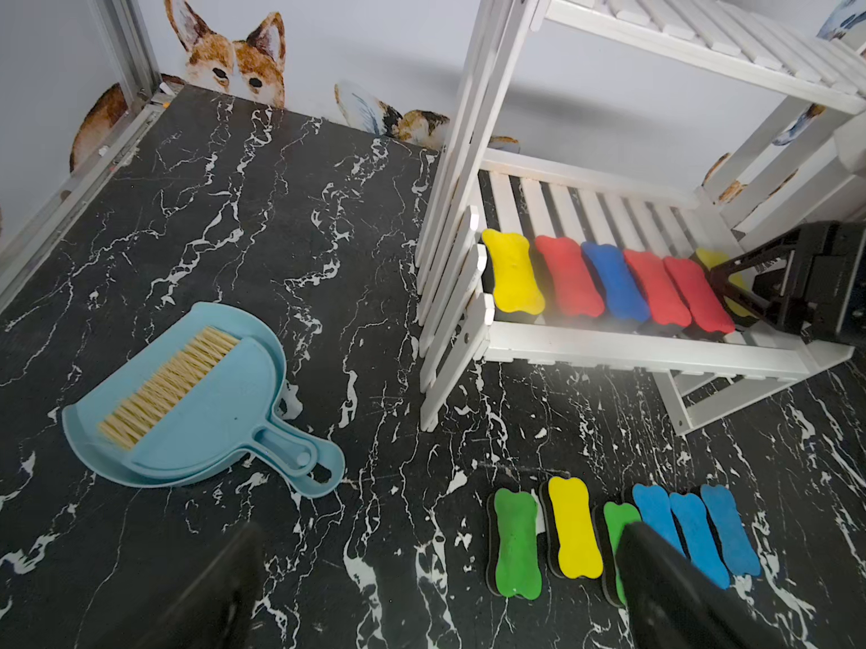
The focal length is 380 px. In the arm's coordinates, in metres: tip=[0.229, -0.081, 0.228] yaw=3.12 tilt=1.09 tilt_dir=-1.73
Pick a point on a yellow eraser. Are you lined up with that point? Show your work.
Yellow eraser: at (516, 291)
Going straight down, the gripper lands at: (363, 585)
Error right in the picture ≈ 0.070 m
Error up in the picture ≈ 0.150 m
Picture right, in the arm's axes = (cos(yaw), sin(yaw)) = (cos(3.12), sin(3.12)) = (-1.000, 0.022)
Picture up, in the arm's axes = (-sin(yaw), cos(yaw)) = (-0.022, -1.000)
Move = error right × picture right + error up × picture up = 0.070 × (-1.000, 0.022) + 0.150 × (-0.022, -1.000) = (-0.073, -0.148) m
Goal = tip + move = (0.229, -0.081) + (-0.073, -0.148) = (0.156, -0.229) m
Length of the move = √((-0.073)² + (-0.148)²) = 0.165 m
Lined up (within 0.02 m)? 0.165 ≥ 0.02, so no
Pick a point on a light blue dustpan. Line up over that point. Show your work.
Light blue dustpan: at (220, 425)
Going straight down, the gripper lands at: (363, 585)
Error right in the picture ≈ -0.120 m
Error up in the picture ≈ 0.094 m
Picture right, in the arm's axes = (cos(yaw), sin(yaw)) = (cos(3.12), sin(3.12)) = (-1.000, 0.022)
Picture up, in the arm's axes = (-sin(yaw), cos(yaw)) = (-0.022, -1.000)
Move = error right × picture right + error up × picture up = -0.120 × (-1.000, 0.022) + 0.094 × (-0.022, -1.000) = (0.118, -0.097) m
Goal = tip + move = (0.229, -0.081) + (0.118, -0.097) = (0.347, -0.178) m
Length of the move = √(0.118² + (-0.097)²) = 0.153 m
Already lined up (within 0.02 m)? 0.153 ≥ 0.02, so no
